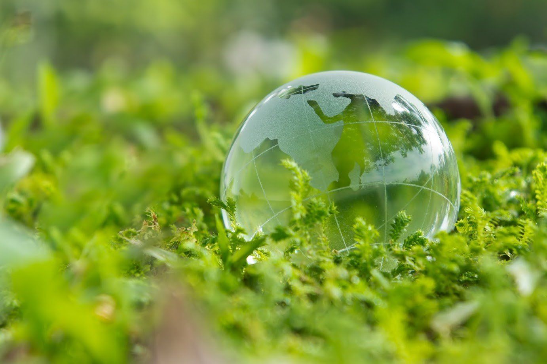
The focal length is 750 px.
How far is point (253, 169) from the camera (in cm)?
17.9
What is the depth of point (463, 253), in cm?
17.1
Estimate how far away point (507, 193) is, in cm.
20.7
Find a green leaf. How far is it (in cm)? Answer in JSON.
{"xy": [47, 91], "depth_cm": 30.2}
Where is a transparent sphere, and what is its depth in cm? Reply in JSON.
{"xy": [343, 156], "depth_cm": 17.5}
